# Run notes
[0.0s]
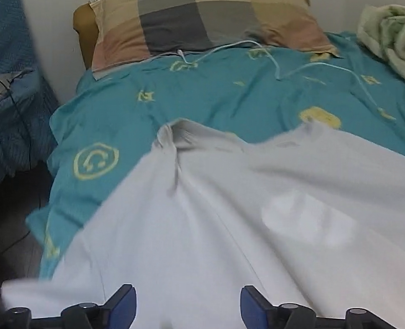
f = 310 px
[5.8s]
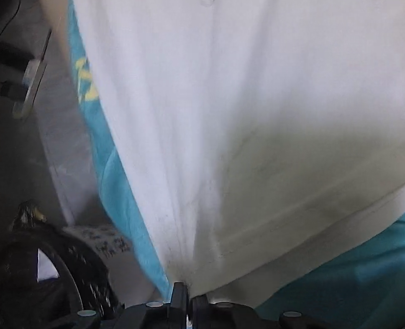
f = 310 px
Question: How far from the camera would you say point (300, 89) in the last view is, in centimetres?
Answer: The distance from the camera to point (300, 89) in the last view is 16.1 cm.

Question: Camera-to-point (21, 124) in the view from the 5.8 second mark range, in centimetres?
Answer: In camera coordinates, point (21, 124) in the view from the 5.8 second mark has a depth of 86.0 cm.

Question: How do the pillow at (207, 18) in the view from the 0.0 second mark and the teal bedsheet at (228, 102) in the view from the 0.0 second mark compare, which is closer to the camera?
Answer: Between the pillow at (207, 18) in the view from the 0.0 second mark and the teal bedsheet at (228, 102) in the view from the 0.0 second mark, the one more in the foreground is the teal bedsheet.

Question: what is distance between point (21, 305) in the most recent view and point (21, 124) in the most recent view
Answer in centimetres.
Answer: The distance from point (21, 305) in the most recent view to point (21, 124) in the most recent view is 59.3 cm.

